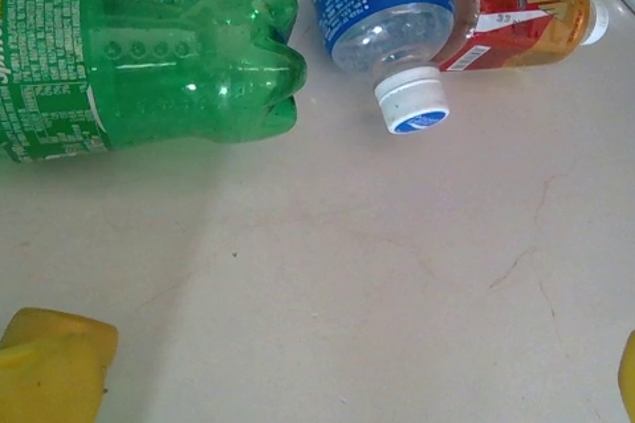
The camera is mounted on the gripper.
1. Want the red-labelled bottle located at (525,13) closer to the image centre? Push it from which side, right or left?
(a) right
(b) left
a
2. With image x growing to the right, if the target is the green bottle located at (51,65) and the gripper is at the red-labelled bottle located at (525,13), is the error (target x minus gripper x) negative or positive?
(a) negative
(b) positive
a
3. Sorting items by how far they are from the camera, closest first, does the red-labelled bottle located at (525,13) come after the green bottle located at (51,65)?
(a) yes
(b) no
a
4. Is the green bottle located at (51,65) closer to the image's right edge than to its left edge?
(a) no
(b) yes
a
